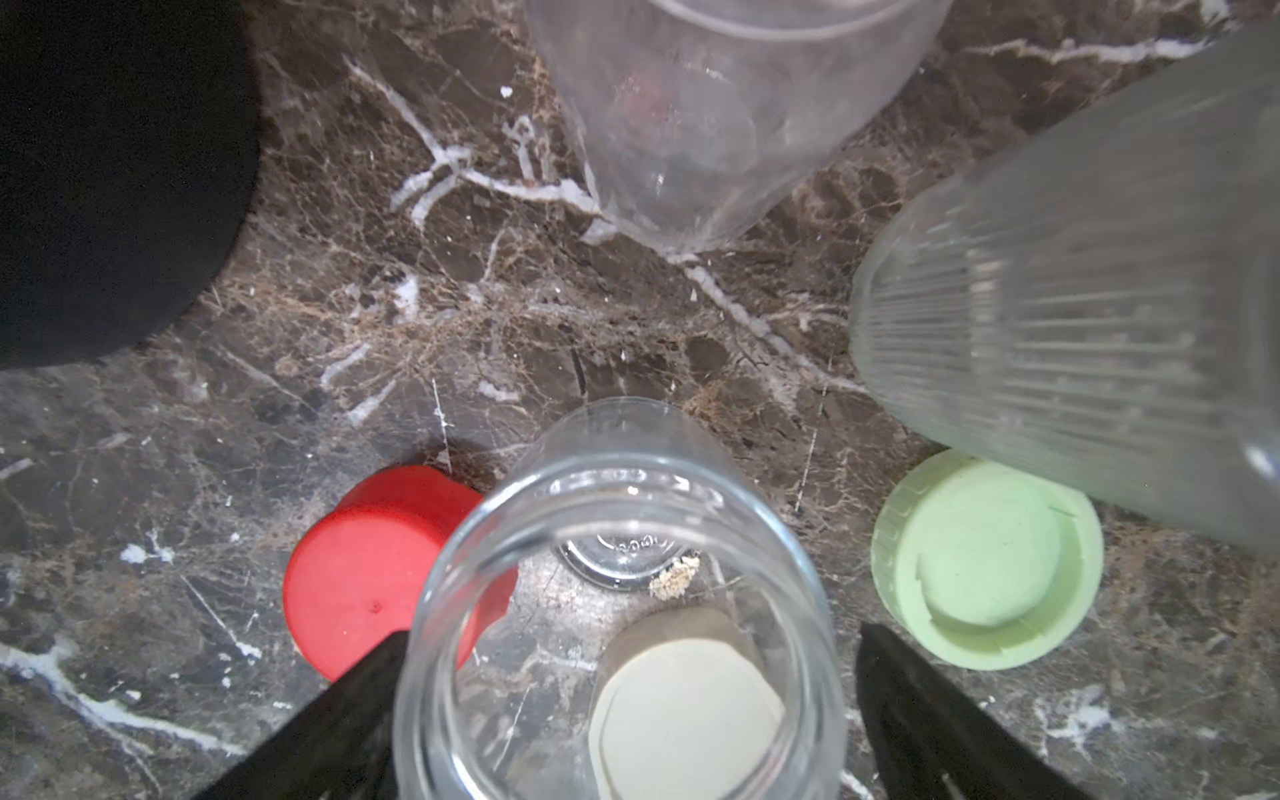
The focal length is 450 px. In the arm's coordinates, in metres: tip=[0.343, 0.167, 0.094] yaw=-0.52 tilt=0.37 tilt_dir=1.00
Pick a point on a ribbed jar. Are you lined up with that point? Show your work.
Ribbed jar: at (1075, 291)
Going straight down, the gripper lands at: (637, 512)
Offset right in the picture ~ 0.071 m
Offset up in the picture ~ 0.069 m
Picture right, in the arm's axes = (cos(yaw), sin(yaw)) = (cos(-0.52), sin(-0.52)) = (0.868, -0.497)
Picture up, in the arm's axes = (-sin(yaw), cos(yaw)) = (0.497, 0.868)
Move = offset right * picture right + offset up * picture up = 0.071 * (0.868, -0.497) + 0.069 * (0.497, 0.868) = (0.096, 0.025) m
New position = tip + move = (0.343, 0.167) + (0.096, 0.025) = (0.439, 0.192) m
Length of the move = sqrt(0.096**2 + 0.025**2) = 0.099 m
Lined up (within 0.02 m)? 0.099 >= 0.02, so no
